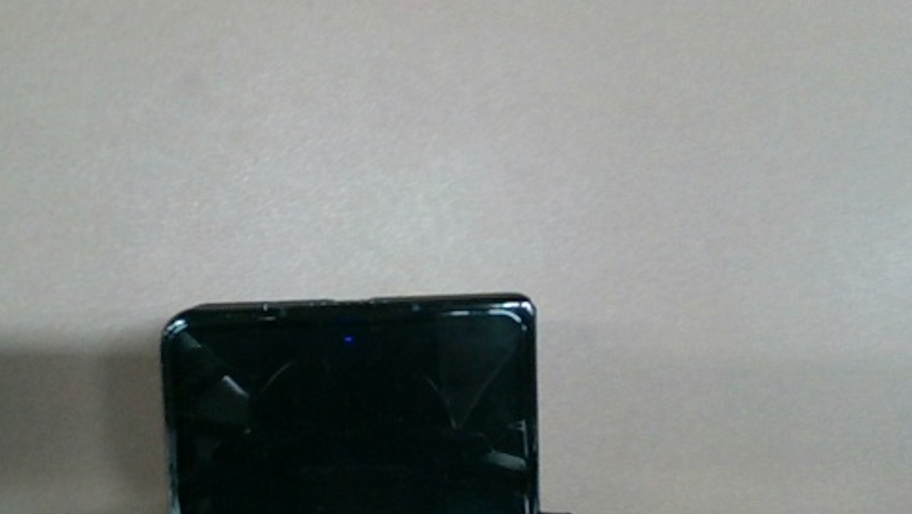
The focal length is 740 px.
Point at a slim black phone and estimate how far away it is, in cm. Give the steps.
Position in the image: (355, 450)
Endpoints: (172, 511), (537, 499)
Span in the image = sqrt((537 - 172)^2 + (511 - 499)^2) = 365 px
Real span: about 7.0 cm
Depth = focal length * real span / span in the image = 740 * 7.0 / 365 = 14.2 cm
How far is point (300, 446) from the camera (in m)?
0.139
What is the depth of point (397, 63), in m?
0.192
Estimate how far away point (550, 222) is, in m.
0.202
